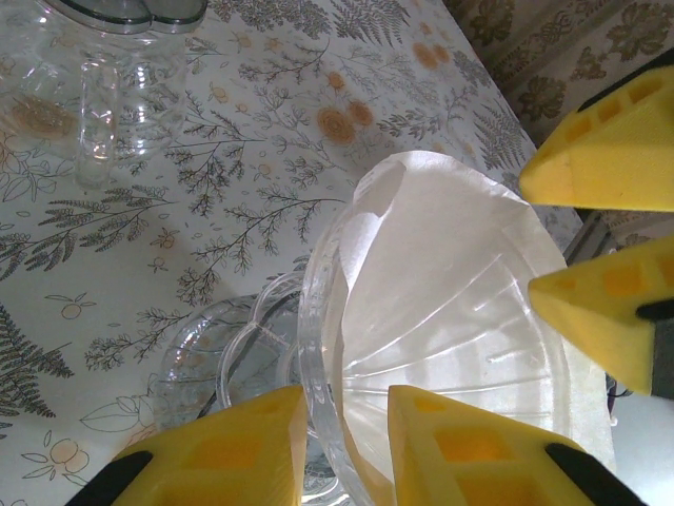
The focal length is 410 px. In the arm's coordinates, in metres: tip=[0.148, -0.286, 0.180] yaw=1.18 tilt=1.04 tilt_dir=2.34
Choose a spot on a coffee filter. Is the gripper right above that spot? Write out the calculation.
Coffee filter: at (453, 264)
Spot straight below the gripper: (174, 434)
Error right in the image ≈ 0.053 m
Error up in the image ≈ 0.051 m
Image right, in the arm's axes = (cos(yaw), sin(yaw)) = (cos(1.18), sin(1.18)) = (0.381, 0.925)
Image up, in the arm's axes = (-sin(yaw), cos(yaw)) = (-0.925, 0.381)
Move = error right × image right + error up × image up = 0.053 × (0.381, 0.925) + 0.051 × (-0.925, 0.381) = (-0.027, 0.068) m
Goal = tip + move = (0.148, -0.286) + (-0.027, 0.068) = (0.121, -0.218) m
Length of the move = √((-0.027)² + 0.068²) = 0.073 m
Lined up (within 0.02 m)? 0.073 ≥ 0.02, so no
